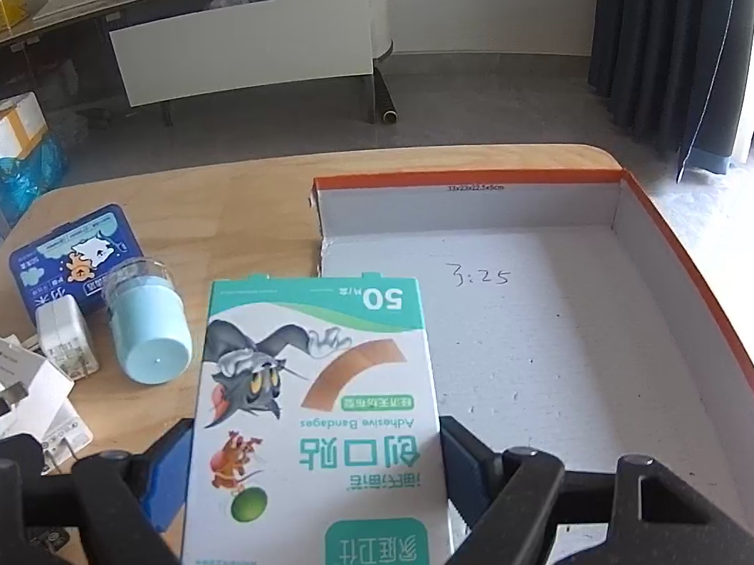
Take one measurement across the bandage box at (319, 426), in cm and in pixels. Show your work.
Actual span ≈ 5.8 cm
Opposite edges: (194, 422), (438, 430)
Apparent span = √((438 - 194)² + (430 - 422)²) = 244 px
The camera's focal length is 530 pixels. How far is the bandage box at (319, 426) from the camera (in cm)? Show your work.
Distance from the camera = focal length × actual span / apparent span = 530 × 5.8 / 244 = 12.6 cm
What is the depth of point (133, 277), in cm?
29.5
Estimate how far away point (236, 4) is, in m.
0.998
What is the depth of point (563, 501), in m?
0.080
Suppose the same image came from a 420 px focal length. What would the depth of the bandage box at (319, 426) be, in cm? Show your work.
Distance from the camera = focal length × actual span / apparent span = 420 × 5.8 / 244 = 10.0 cm
